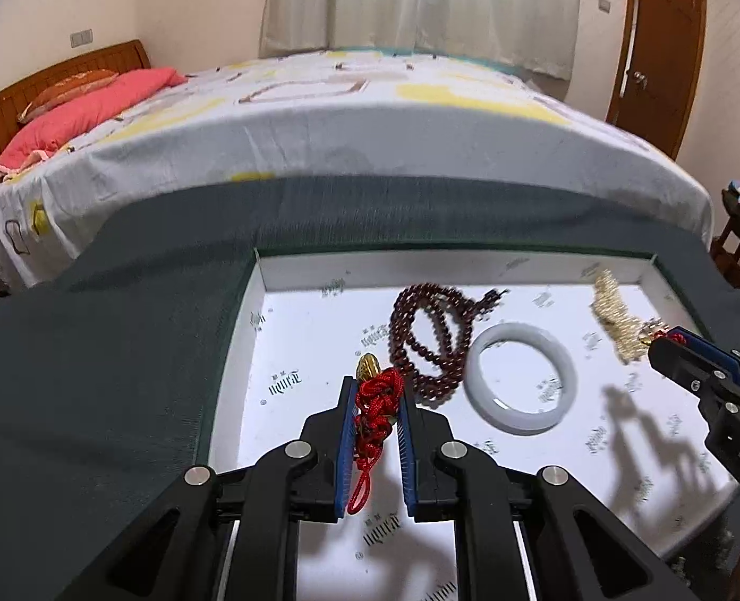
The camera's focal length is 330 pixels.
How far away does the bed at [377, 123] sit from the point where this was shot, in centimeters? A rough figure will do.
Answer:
36 centimeters
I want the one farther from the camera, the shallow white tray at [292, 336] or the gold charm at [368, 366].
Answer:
the shallow white tray
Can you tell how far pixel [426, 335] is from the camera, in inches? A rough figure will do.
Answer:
8 inches
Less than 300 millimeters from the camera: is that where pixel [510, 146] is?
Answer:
no
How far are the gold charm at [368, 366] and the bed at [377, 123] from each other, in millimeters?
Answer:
339 millimeters
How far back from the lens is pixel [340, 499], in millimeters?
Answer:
63 millimeters
